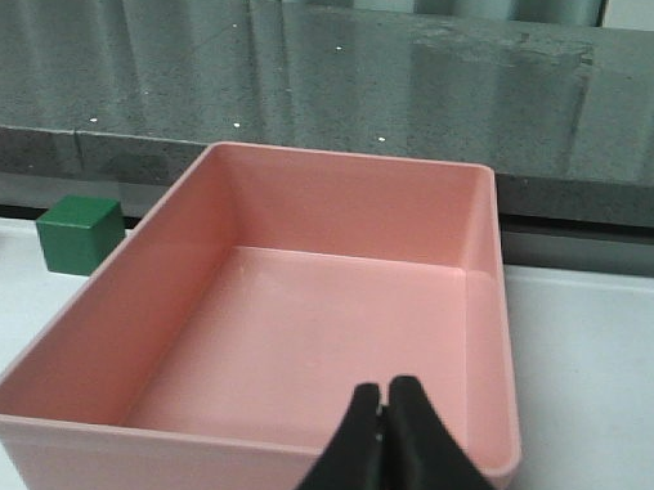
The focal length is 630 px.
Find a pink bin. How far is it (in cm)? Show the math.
Position in the image: (129, 468)
Edge pixels: (3, 373), (508, 322)
Size in the image = √((508 − 3)² + (373 − 322)²) = 508 px
Real size ≈ 25.0 cm
Distance = focal length × real size ÷ size in the image = 630 × 25.0 ÷ 508 = 31.0 cm
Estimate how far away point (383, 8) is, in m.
1.027
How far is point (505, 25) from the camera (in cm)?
96.9
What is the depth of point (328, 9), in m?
0.999
